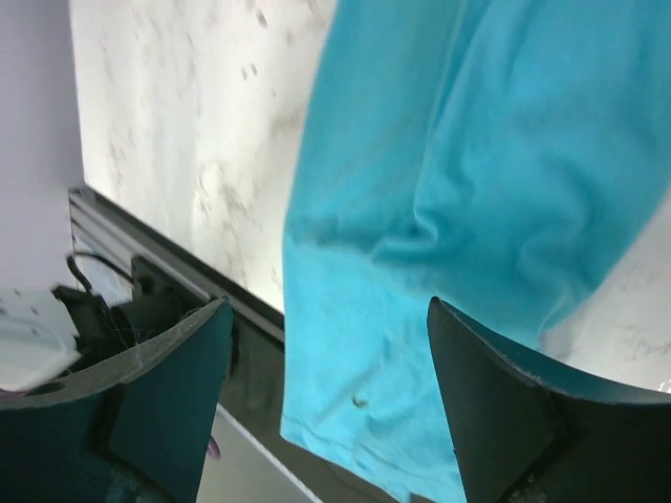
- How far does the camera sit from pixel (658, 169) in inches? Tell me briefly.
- Judging by eye, pixel (658, 169) is 6.3 inches from the camera.
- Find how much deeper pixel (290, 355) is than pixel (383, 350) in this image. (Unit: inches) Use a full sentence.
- Measured from the camera, pixel (290, 355) sits behind pixel (383, 350) by 2.4 inches.
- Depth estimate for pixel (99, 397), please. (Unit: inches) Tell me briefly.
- The distance between the lens and pixel (99, 397) is 2.7 inches.
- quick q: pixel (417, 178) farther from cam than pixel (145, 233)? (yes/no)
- No
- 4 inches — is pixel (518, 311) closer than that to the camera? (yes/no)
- No
